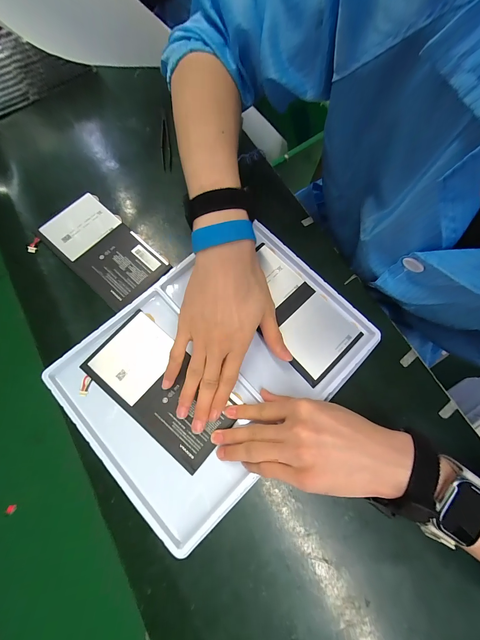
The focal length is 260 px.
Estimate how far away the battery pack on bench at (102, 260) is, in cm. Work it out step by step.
Opposite edges: (57, 214), (144, 292)
Actual size ≈ 15.3 cm
Size in the image = √((144 − 57)² + (292 − 214)²) = 117 px
Depth = focal length × actual size ÷ size in the image = 260 × 15.3 ÷ 117 = 34.0 cm
